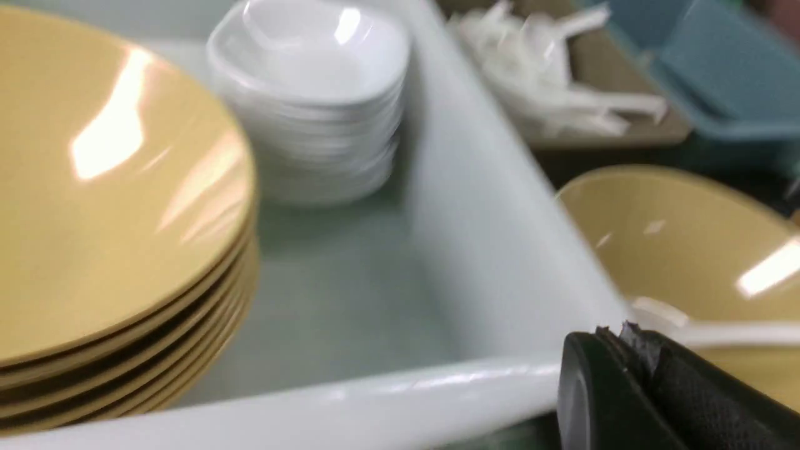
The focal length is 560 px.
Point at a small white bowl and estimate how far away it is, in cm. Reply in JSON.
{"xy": [315, 52], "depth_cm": 39.5}
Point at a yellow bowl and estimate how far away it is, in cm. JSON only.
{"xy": [695, 249], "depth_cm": 44.1}
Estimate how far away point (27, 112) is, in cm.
29.6
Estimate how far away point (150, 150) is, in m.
0.29
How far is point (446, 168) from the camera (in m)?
0.39
